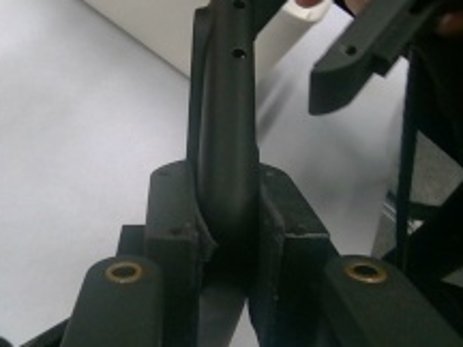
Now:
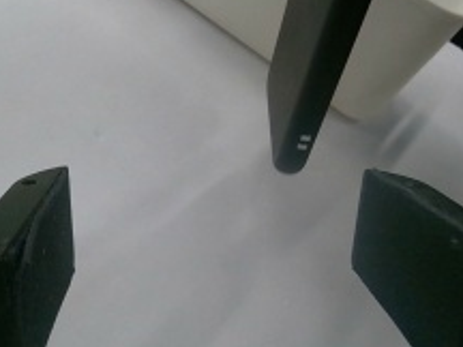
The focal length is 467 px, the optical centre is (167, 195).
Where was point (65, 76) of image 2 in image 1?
out of view
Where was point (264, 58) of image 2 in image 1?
[144, 45]
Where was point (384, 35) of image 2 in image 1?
hidden
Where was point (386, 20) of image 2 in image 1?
hidden
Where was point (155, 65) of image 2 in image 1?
[27, 66]
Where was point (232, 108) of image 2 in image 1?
[109, 106]
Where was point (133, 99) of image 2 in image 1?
[7, 113]
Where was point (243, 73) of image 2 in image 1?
[119, 62]
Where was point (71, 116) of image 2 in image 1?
out of view
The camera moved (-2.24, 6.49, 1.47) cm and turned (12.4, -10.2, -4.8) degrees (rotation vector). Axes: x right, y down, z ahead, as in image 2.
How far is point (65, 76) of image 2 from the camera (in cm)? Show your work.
Same point in image 1: out of view, so can't triangulate
Estimated depth ≈ 27.6 cm
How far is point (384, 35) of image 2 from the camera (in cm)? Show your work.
Same point in image 1: hidden, so can't triangulate
Estimated depth ≈ 28.4 cm
